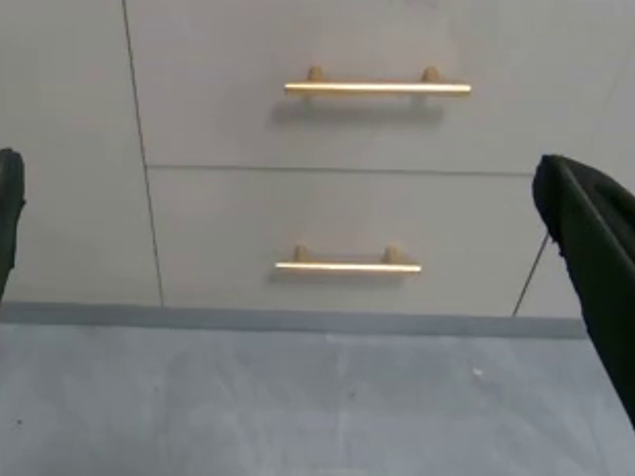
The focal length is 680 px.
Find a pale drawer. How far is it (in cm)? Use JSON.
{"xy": [511, 13], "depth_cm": 53.7}
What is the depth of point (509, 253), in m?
0.73
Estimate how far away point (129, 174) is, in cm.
66.8
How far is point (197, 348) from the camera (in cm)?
85.7
